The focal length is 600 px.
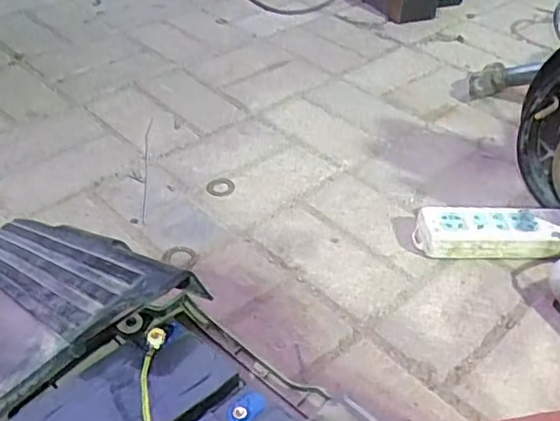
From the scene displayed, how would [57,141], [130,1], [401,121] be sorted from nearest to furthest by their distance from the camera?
[57,141] < [401,121] < [130,1]

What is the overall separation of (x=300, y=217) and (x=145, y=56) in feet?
1.631

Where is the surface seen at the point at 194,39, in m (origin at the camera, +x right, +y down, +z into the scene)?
(-0.163, -0.324, 1.137)

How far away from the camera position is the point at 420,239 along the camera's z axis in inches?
28.79

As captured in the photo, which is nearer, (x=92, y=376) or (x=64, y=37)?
(x=92, y=376)

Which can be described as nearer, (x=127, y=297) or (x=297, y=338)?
(x=127, y=297)

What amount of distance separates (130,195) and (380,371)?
0.397 metres

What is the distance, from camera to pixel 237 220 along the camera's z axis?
0.767 metres

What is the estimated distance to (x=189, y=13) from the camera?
4.055 feet

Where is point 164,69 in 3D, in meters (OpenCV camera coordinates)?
(-0.203, -0.248, 1.051)

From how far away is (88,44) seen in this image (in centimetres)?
113.7

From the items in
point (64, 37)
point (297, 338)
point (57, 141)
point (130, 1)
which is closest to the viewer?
point (297, 338)

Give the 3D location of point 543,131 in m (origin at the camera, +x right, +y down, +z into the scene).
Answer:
(0.321, -0.096, 0.727)

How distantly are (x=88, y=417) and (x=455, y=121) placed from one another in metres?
0.814

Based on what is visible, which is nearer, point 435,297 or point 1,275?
point 1,275

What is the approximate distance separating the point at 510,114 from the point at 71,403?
35.33 inches

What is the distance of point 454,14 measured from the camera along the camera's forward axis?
4.667 feet

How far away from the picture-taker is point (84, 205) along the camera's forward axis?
771 millimetres

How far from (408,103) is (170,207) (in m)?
0.485

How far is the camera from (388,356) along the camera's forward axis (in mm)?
614

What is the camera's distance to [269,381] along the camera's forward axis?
403mm

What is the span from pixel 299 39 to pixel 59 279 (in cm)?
88.0

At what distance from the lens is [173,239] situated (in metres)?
0.732
